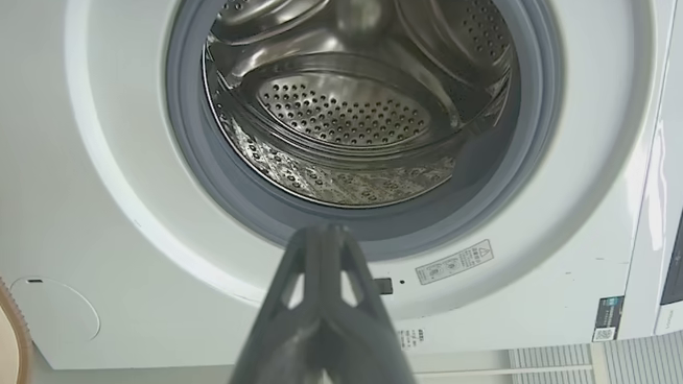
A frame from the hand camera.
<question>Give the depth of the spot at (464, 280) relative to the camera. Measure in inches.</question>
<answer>21.4 inches.</answer>
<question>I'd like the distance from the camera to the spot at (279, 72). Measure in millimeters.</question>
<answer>842 millimeters.</answer>
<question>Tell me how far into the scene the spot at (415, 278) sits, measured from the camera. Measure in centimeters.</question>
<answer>54.9 centimeters.</answer>
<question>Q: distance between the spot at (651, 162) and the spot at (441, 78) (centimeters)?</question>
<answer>41.3 centimeters.</answer>
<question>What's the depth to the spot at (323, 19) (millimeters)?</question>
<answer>792 millimeters.</answer>
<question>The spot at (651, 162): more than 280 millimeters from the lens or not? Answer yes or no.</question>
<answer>Yes.</answer>
